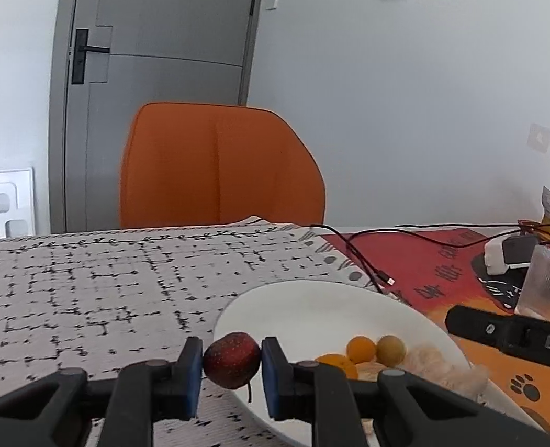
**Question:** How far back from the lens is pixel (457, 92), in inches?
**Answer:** About 34.1in.

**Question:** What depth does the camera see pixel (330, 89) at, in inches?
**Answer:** About 50.5in.

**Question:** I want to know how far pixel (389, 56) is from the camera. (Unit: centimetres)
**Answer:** About 104.6cm.

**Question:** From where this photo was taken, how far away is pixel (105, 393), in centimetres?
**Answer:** About 8.3cm.

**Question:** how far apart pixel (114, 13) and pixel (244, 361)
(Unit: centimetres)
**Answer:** About 164.6cm.

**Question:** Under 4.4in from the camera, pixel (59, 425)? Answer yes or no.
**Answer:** Yes.

